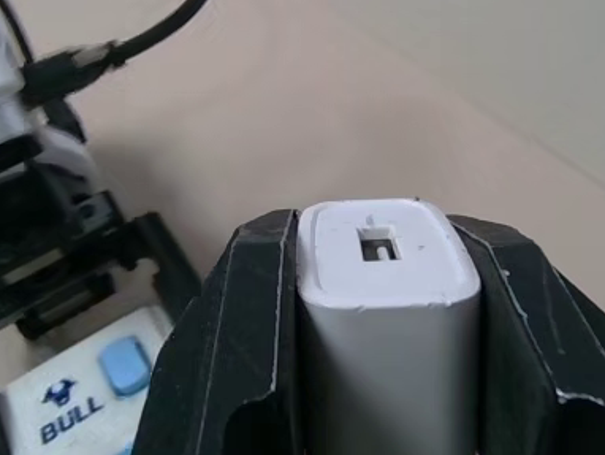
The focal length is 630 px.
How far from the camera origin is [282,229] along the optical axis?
84 mm

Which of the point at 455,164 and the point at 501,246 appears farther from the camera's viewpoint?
the point at 455,164

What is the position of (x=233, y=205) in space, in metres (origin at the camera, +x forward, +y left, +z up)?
(0.297, 0.032, 0.011)

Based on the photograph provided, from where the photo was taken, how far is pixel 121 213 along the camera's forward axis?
23.0 centimetres

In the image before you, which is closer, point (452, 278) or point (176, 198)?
point (452, 278)

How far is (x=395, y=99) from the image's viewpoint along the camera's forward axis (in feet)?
1.114

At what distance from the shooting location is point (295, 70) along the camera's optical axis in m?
0.365

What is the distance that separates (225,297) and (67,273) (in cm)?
17.4

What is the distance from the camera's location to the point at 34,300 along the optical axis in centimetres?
22.3

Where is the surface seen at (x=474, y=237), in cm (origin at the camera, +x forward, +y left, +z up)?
(8.4, -2.3, -0.1)

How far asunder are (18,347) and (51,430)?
7.0 centimetres

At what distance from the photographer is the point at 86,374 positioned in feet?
0.685

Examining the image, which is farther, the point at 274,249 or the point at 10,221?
the point at 10,221

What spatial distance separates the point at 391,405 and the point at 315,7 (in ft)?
1.234

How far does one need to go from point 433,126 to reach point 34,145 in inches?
7.93

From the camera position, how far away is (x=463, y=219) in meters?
0.093

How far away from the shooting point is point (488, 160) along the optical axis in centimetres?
30.1

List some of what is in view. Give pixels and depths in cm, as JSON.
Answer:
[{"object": "white charger", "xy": [388, 328], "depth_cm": 7.1}]
